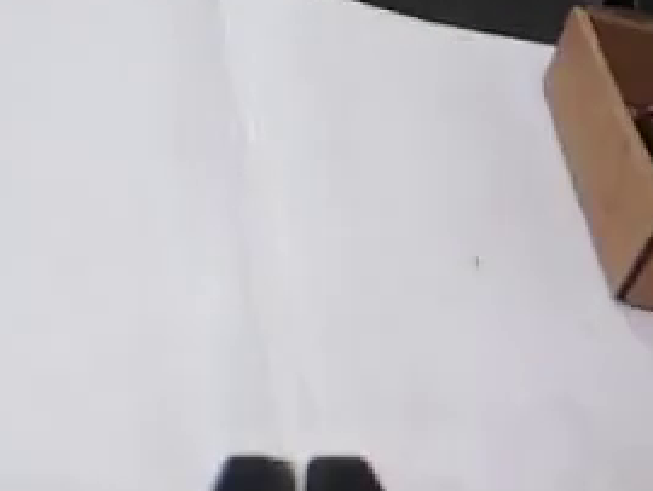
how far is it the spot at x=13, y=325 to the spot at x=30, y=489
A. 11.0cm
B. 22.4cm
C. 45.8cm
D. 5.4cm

D

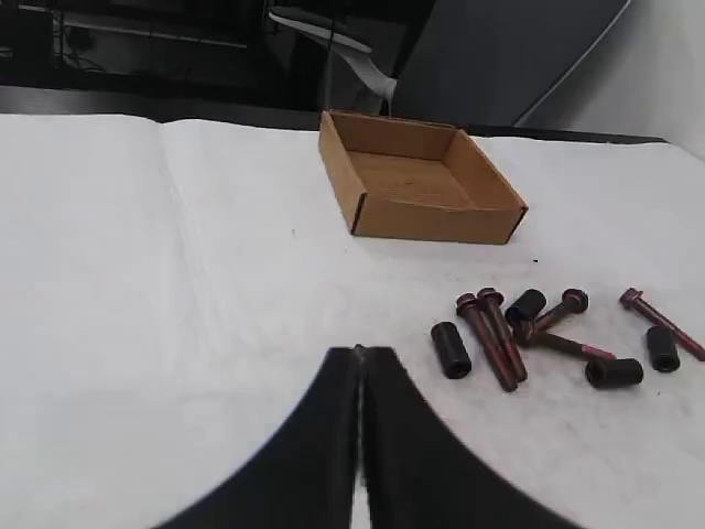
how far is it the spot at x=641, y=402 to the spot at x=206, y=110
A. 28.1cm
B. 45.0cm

B

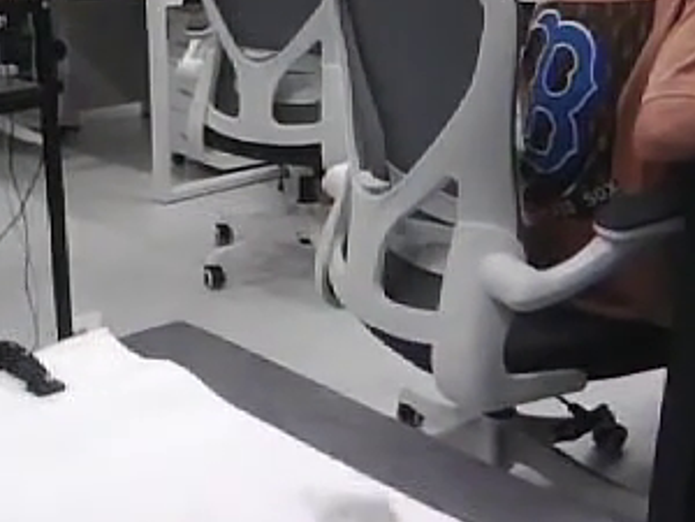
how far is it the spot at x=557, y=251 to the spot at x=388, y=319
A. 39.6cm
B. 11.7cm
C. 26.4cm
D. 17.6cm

C

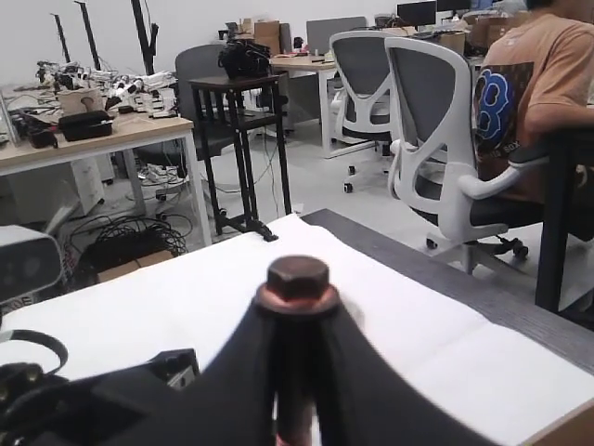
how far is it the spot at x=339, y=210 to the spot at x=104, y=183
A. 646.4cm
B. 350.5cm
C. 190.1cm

C

